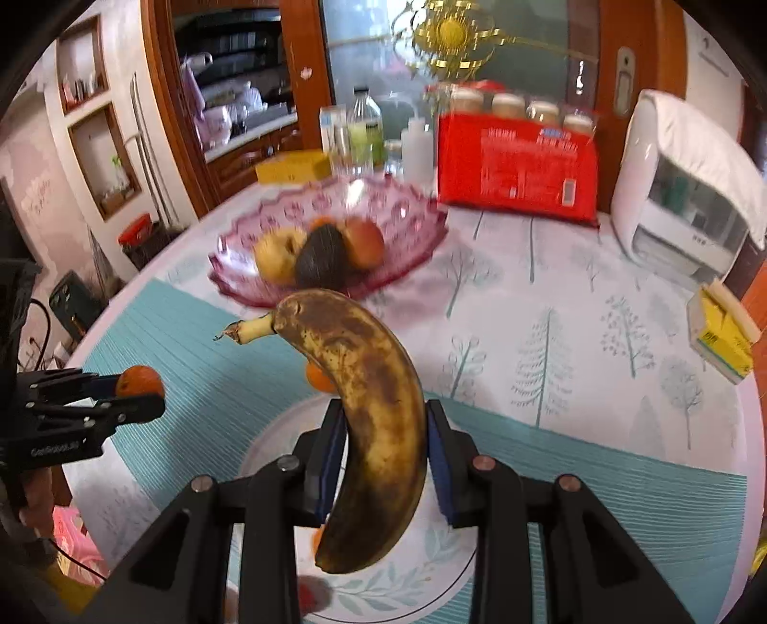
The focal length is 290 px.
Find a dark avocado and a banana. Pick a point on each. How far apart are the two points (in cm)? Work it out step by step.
Dark avocado: at (320, 263), depth ≈ 27.4 cm
Banana: at (371, 369), depth ≈ 10.8 cm
Gap across the image ≈ 9.7 cm
Depth gap = 27.4 − 10.8 = 16.6 cm
Total distance = √(gap across the image² + depth gap²) = √(9.7² + 16.6²) = 19.2 cm
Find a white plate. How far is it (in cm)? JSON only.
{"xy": [430, 564], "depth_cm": 15.7}
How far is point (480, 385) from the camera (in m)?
0.247
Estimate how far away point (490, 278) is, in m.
0.333
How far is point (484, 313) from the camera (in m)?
0.299
